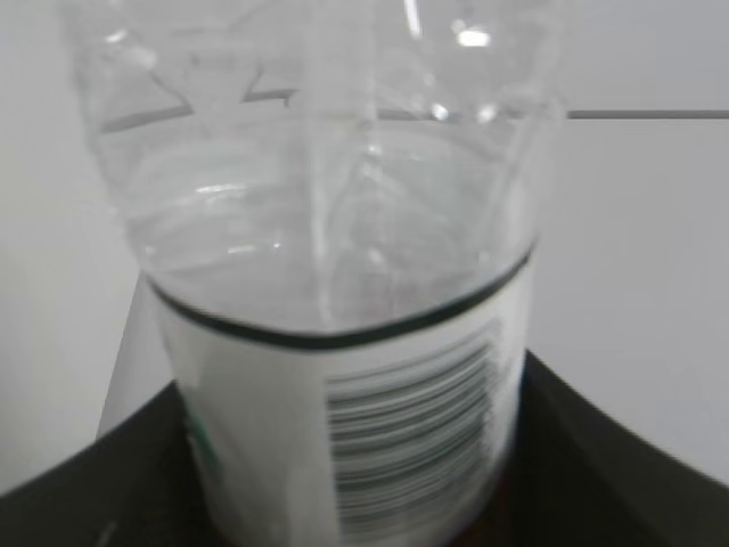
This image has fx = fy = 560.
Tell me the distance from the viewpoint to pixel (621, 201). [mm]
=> 321 mm
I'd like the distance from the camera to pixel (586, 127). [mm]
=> 344 mm
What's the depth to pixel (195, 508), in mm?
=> 84 mm
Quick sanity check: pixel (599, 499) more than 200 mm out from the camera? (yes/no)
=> no
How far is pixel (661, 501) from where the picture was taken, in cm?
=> 6.3 cm
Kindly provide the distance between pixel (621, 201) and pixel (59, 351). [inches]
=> 12.1 in
